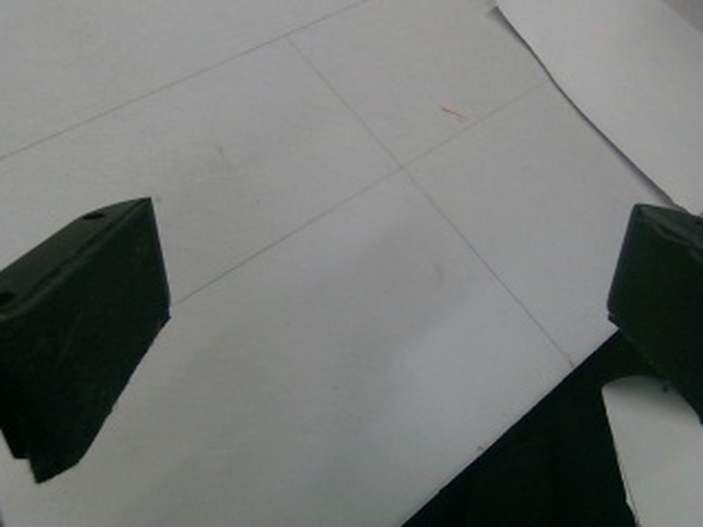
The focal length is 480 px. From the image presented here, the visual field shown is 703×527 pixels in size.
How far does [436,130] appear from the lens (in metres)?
0.220

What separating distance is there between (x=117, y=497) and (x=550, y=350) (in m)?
0.159

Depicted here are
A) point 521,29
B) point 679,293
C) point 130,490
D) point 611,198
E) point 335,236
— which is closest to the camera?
point 679,293

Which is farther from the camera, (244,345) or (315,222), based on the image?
(315,222)

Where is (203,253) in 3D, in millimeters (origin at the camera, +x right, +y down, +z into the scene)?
(-57, -4, 184)

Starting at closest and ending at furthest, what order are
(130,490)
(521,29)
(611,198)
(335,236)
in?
(130,490), (335,236), (611,198), (521,29)

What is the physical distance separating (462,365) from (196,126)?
5.87 inches

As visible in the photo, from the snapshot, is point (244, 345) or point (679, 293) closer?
point (679, 293)

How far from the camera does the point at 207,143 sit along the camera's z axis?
0.671 ft

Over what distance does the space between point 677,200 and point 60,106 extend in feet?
0.909

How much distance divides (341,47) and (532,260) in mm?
137

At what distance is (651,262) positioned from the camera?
7.4 centimetres

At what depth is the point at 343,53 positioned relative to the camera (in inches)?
9.17

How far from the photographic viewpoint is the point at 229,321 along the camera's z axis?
0.175 m

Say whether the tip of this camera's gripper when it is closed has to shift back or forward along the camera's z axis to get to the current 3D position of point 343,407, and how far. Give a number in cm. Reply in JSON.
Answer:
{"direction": "forward", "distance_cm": 6.0}

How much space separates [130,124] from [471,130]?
15.1 centimetres

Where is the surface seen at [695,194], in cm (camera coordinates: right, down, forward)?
(16.0, -3.2, 21.8)

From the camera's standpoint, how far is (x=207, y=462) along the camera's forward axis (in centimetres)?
15.6

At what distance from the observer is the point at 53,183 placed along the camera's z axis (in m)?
0.189

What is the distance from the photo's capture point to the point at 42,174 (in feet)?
0.624

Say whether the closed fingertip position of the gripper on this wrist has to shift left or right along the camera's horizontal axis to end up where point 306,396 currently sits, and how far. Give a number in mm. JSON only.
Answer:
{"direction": "left", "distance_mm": 22}

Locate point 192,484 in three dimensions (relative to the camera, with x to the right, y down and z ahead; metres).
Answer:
(-0.051, 0.071, 0.153)

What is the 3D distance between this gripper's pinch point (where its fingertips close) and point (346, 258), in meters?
0.083

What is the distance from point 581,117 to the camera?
9.13 inches

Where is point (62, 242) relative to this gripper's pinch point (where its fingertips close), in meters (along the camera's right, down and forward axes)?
(-0.050, 0.001, -0.035)

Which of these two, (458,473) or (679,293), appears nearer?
(679,293)

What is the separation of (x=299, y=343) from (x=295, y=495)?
0.050 meters
